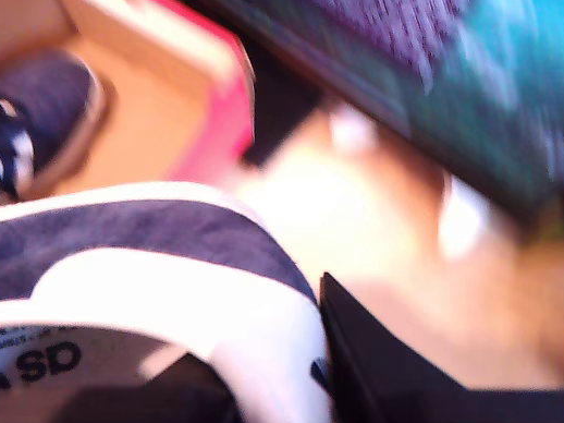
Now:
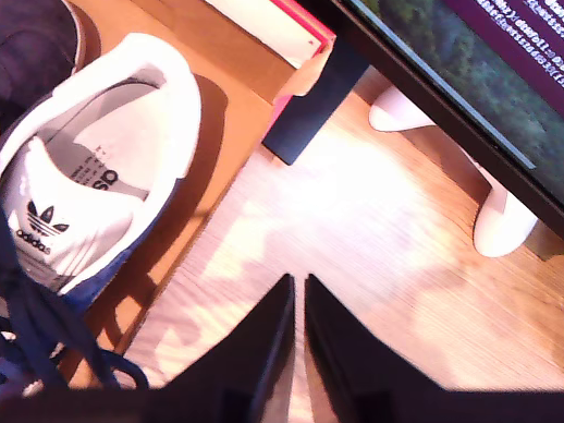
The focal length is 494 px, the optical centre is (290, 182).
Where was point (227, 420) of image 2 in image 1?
on the gripper
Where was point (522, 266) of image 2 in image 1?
[494, 264]
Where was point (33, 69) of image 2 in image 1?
[60, 106]
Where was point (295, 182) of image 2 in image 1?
[267, 191]
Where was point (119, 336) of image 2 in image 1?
hidden
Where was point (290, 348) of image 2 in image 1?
on the gripper
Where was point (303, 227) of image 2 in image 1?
[273, 226]
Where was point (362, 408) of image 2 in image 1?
on the gripper
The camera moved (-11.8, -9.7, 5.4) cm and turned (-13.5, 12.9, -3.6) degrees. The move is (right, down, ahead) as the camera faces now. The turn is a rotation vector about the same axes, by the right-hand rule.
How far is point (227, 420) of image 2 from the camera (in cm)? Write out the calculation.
In image 1: it moves with the camera, so can't triangulate
Estimated depth ≈ 5.5 cm
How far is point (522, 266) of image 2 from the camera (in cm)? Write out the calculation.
In image 1: (494, 264)
Lens distortion: small
Corrected for the turn = (494, 264) rotated by (13.5, -12.9, 3.6) degrees = (369, 153)
Disparity in x = 369 - 522 = -153 px
Pixels from centre = 369 - 290 = 79 px
Depth = (focal length · move right - pixels from centre · move ahead) / disparity = (494 · (-11.8) - 79 · 5.4) / (-153) = (-5829.2 - 426.6) / (-153) = -6255.8 / (-153) = 40.9 cm
